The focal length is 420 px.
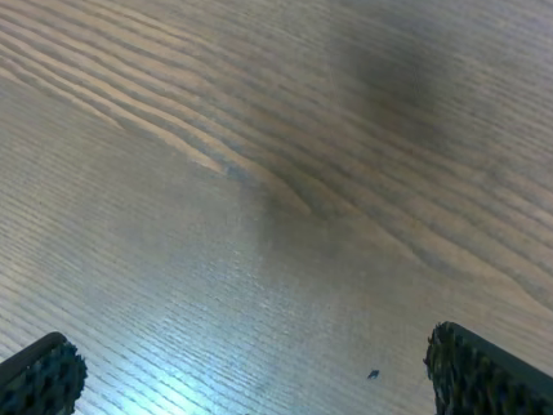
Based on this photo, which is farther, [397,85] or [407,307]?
[397,85]

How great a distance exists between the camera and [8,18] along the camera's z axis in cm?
28.2

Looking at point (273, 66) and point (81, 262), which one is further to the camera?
point (273, 66)

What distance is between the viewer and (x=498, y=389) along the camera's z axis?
7.1 cm

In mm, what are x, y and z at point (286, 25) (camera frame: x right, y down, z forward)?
(7, -125, 286)

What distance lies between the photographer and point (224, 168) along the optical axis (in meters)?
0.267

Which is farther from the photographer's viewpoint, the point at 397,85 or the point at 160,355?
the point at 397,85

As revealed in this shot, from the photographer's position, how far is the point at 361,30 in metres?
0.286

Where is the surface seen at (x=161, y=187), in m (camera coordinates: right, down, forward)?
(-0.074, -0.013, 0.264)

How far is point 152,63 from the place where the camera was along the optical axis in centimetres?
27.9

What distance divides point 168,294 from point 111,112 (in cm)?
12.6

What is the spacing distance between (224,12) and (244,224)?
0.149 metres

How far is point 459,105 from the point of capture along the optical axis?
0.913ft

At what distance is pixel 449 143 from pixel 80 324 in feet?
0.843

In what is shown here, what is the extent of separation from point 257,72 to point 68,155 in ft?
0.446

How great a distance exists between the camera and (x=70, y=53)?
0.915 ft

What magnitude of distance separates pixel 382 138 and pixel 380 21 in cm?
8.4

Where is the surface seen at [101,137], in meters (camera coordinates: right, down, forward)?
(-0.116, -0.046, 0.269)

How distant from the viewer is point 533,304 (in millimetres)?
258

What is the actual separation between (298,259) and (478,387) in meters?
0.184

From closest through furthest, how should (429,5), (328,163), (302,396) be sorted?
(302,396)
(328,163)
(429,5)

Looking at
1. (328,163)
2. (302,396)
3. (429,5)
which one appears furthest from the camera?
(429,5)

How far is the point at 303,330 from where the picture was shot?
0.252 m
